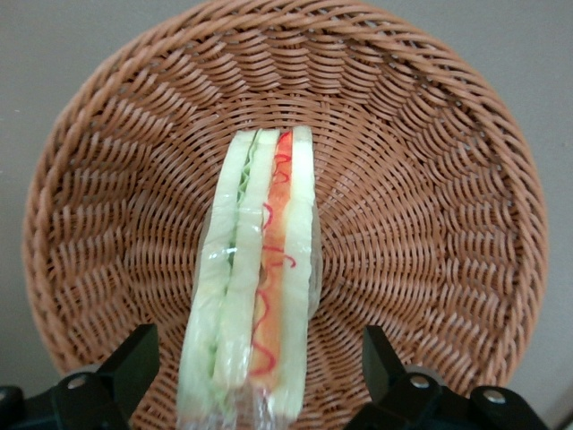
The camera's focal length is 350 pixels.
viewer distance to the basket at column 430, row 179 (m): 0.228
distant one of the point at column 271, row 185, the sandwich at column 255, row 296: point at column 271, row 185
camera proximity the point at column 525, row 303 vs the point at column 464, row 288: point at column 525, row 303
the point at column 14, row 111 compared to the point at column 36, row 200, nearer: point at column 36, row 200
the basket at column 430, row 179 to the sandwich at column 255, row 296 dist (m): 0.149
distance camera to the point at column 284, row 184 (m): 0.166
